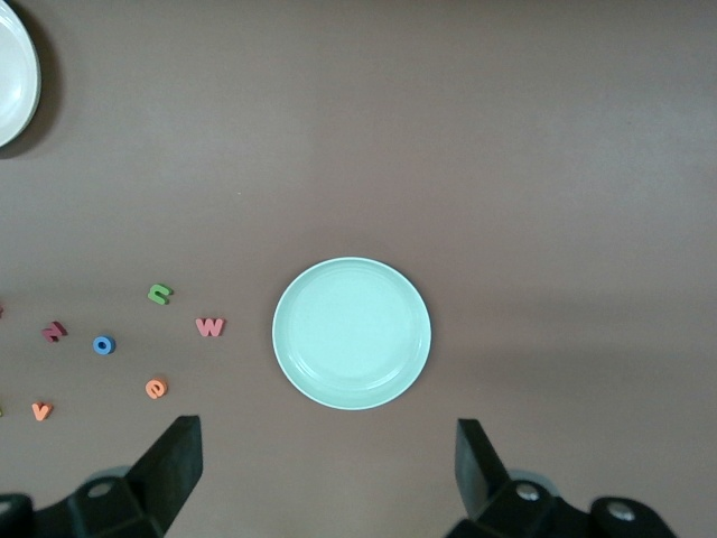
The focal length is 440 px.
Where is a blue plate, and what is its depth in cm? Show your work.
Location: (352, 324)
Edges: (272, 334), (430, 334)
Size in pixels = 430 - 272 = 158 px
Physical size ≈ 19.7 cm
Distance = focal length * physical size / size in pixels = 440 * 19.7 / 158 = 54.9 cm
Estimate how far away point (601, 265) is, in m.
0.53
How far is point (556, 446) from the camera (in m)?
0.57
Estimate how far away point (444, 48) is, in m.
0.50
